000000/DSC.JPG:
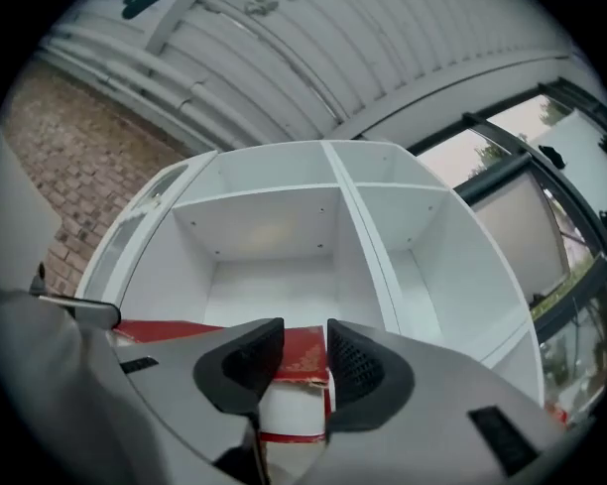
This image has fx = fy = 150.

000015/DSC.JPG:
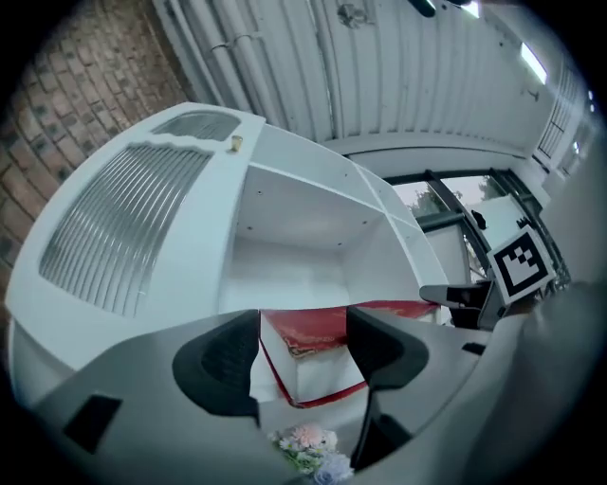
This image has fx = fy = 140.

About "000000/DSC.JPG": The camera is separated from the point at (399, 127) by one hundred one centimetres.
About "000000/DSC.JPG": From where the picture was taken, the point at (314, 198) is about thirty centimetres away.
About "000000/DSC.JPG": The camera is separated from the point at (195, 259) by thirty-seven centimetres.
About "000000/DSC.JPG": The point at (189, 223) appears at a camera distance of thirty-three centimetres.
